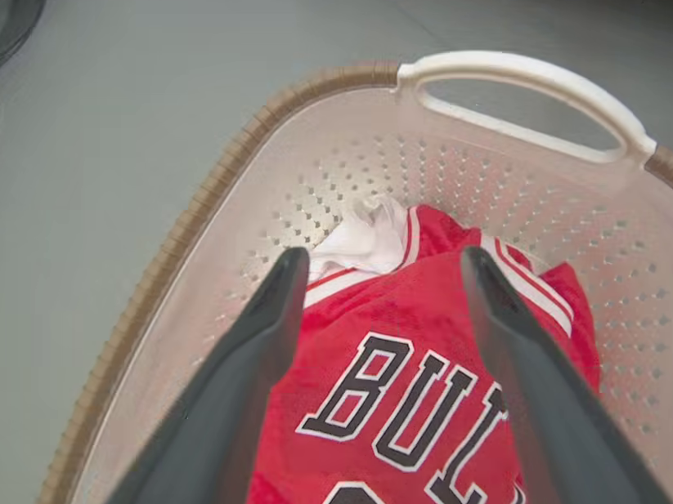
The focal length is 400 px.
1. Identify the one closer to the camera: point (668, 179) or the red jersey at (398, 372). Format: JSON
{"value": "point (668, 179)"}
2. Could you work out the distance between point (186, 243) and point (216, 194) (cm)? Format: JSON
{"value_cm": 2.5}
